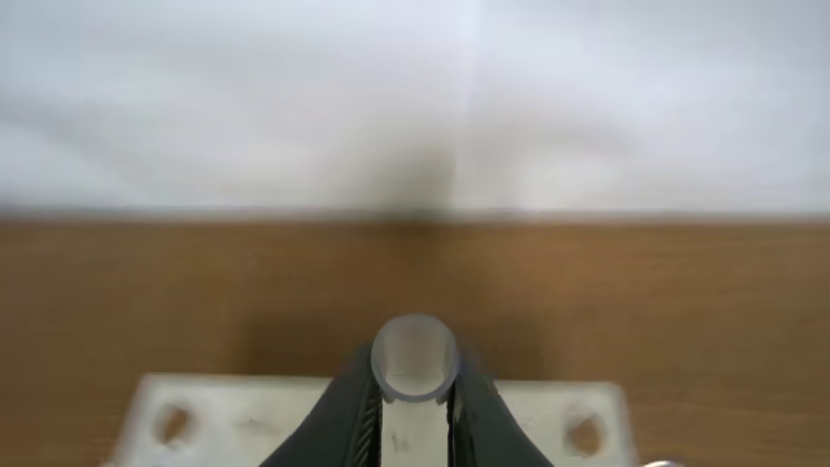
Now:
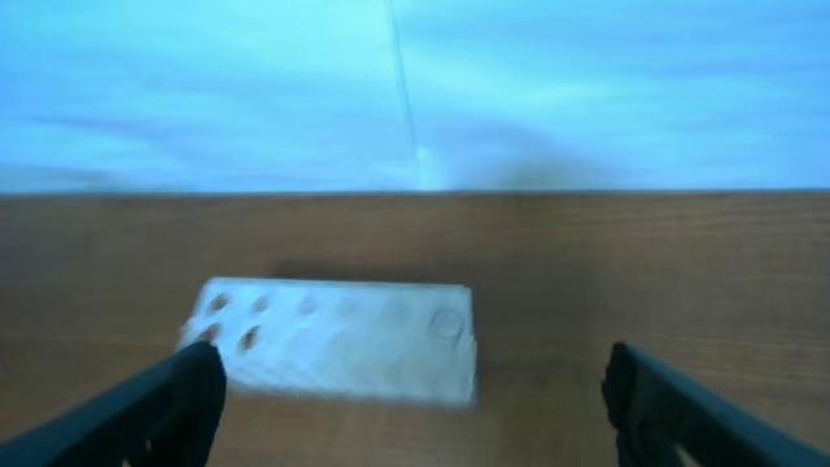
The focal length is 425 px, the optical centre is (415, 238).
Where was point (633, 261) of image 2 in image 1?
[730, 308]
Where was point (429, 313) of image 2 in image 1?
[553, 424]
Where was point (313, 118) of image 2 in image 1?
[316, 112]
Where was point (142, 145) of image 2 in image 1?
[43, 145]
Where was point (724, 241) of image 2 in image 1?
out of view
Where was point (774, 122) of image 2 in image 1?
out of view
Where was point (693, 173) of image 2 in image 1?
[783, 197]
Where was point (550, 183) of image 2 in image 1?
[612, 207]
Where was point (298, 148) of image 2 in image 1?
[287, 155]
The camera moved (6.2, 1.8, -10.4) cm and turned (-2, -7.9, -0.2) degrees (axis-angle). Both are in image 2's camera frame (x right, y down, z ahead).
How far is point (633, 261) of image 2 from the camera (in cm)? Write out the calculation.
In image 1: (730, 308)
Lens distortion: small
Without the rotation = (730, 308) rotated by (2, 7.9, 0.2) degrees = (829, 302)
Shift in x = 829 - 633 = 196 px
Pixels from centre = 829 - 415 = 414 px
Depth = (focal length × move right - pixels from centre × move ahead) / shift = (425 × 6.2 - 414 × (-10.4)) / 196 = (2635 - (-4305.6)) / 196 = 6940.6 / 196 = 35.4 cm
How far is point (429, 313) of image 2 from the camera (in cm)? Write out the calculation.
In image 1: (553, 424)
Lens distortion: small
Without the rotation = (553, 424) rotated by (2, 7.9, 0.2) degrees = (618, 417)
Shift in x = 618 - 429 = 189 px
Pixels from centre = 618 - 415 = 203 px
Depth = (focal length × move right - pixels from centre × move ahead) / shift = (425 × 6.2 - 203 × (-10.4)) / 189 = (2635 - (-2111.2)) / 189 = 4746.2 / 189 = 25.1 cm
